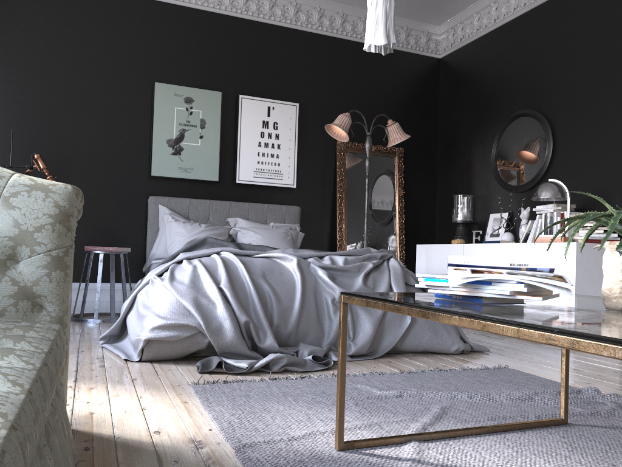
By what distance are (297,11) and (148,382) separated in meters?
5.34

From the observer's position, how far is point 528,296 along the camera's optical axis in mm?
1442

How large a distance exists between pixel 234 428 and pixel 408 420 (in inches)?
29.0

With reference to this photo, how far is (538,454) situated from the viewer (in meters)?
1.93

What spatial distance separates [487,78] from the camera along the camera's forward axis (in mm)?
6632

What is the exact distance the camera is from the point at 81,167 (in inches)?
228

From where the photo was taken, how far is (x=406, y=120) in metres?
7.34

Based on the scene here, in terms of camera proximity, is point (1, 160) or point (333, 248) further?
point (333, 248)

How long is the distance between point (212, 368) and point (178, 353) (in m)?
0.38

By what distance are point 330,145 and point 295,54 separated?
1.20m

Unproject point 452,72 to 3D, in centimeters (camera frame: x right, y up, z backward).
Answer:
(192, 232, -728)

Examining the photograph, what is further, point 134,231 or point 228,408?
point 134,231

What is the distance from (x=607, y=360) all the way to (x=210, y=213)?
415 cm

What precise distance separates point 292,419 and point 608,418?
1.43 meters

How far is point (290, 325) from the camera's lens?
3.59 meters

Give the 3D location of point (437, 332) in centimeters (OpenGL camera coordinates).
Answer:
(93, -65, -395)

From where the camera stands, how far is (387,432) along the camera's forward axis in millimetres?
2126

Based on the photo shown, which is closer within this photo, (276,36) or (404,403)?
(404,403)

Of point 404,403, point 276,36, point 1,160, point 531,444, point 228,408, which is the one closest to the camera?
point 531,444

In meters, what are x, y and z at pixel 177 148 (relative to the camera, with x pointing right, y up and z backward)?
(-1.52, 1.09, -6.12)

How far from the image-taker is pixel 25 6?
220 inches

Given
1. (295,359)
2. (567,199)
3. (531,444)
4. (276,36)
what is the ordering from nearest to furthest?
(531,444), (295,359), (567,199), (276,36)

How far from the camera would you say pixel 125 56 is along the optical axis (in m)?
5.96
